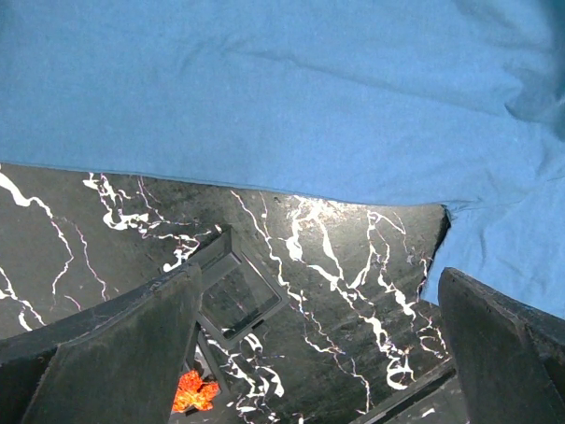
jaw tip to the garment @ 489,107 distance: 27.1cm.
